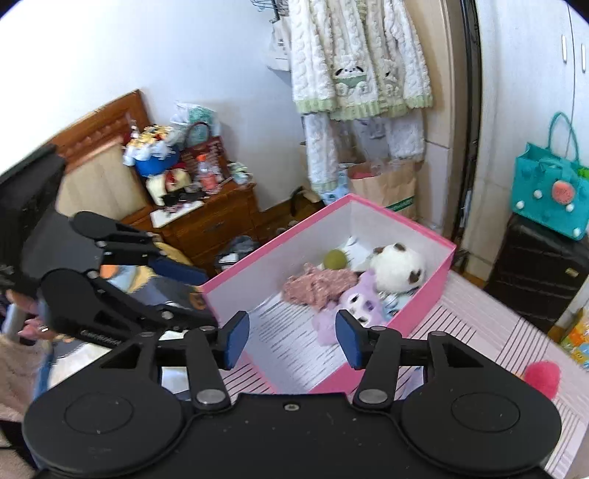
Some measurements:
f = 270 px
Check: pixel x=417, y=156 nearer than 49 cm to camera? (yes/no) no
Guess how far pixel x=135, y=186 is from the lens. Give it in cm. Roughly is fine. 108 cm from the camera.
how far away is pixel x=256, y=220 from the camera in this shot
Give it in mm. It's roughly 1249 mm from the lens.
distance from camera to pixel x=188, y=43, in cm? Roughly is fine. The camera is 94 cm from pixel x=188, y=43.
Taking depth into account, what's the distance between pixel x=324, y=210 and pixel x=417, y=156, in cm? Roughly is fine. The distance is about 98 cm.
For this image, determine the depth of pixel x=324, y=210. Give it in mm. 433 mm from the camera.
